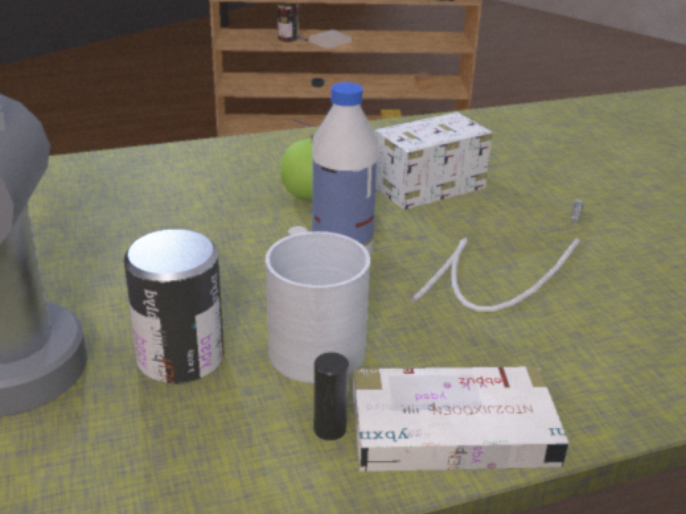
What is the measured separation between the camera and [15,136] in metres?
0.588

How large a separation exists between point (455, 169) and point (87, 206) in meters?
0.425

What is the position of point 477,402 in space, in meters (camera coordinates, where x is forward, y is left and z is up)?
(0.639, -0.104, -0.112)

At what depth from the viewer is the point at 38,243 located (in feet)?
2.846

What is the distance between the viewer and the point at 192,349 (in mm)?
667

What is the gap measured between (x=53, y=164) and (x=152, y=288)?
0.472 metres

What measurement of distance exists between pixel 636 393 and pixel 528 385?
0.105 meters

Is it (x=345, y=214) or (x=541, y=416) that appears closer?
(x=541, y=416)

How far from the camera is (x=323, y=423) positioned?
627 mm

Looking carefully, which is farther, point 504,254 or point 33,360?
point 504,254

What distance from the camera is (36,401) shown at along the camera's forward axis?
25.61 inches

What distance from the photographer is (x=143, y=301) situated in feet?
2.108

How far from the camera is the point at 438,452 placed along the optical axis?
60.3 cm

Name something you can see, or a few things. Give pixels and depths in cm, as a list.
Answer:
- box [432,159]: 93.4 cm
- bottle [345,169]: 79.3 cm
- mug [316,308]: 65.1 cm

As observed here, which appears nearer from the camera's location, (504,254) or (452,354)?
(452,354)

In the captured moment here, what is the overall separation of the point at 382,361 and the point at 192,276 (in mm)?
188

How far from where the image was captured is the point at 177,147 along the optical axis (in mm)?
1079

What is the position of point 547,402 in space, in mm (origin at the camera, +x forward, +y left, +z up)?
(641, -159, -113)
